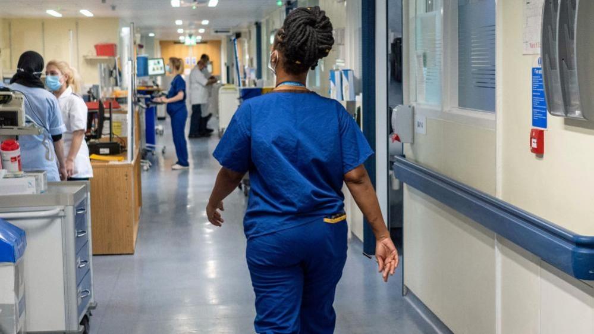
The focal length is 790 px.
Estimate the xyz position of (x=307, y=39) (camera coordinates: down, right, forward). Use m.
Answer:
(-0.41, 0.03, 2.56)

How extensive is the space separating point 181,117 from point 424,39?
756 centimetres

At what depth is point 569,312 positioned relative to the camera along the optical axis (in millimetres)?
2578

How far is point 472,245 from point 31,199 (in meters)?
2.01

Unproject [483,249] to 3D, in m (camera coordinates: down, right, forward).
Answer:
(0.36, 0.80, 3.41)

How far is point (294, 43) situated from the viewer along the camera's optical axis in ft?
8.38

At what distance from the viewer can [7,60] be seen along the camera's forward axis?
16.6 m

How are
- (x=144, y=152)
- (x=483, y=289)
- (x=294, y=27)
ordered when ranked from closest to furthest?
(x=294, y=27), (x=483, y=289), (x=144, y=152)

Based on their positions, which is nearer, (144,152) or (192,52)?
(144,152)

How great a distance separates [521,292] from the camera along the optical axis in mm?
2992

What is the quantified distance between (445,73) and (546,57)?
1.47 metres

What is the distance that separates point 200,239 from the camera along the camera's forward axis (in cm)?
667

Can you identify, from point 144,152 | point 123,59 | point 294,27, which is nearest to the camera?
point 294,27

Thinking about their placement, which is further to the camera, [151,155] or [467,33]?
[151,155]

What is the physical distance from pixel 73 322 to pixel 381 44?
3.08 metres

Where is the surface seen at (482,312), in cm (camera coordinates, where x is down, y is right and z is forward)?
(63, 80, 342)

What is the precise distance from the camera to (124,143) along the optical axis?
24.9ft

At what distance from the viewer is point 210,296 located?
489 centimetres

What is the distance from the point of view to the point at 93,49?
17.0 metres

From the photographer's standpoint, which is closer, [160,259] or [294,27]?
[294,27]

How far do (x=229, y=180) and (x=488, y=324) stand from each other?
136 cm

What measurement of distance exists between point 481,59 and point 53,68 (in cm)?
325

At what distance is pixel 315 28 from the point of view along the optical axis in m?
2.59
